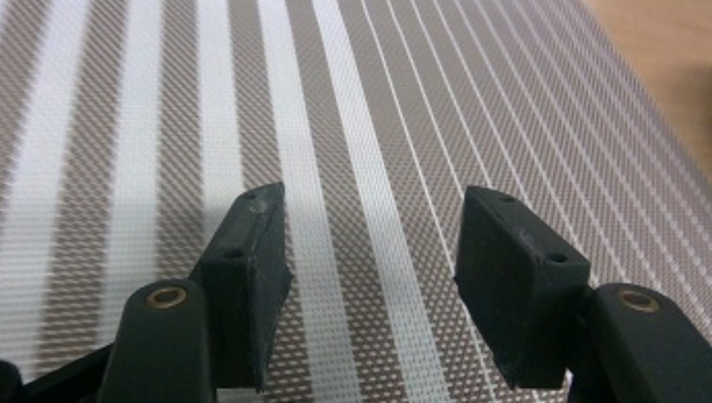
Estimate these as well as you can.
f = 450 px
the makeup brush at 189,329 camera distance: Not in view
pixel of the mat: 205,83
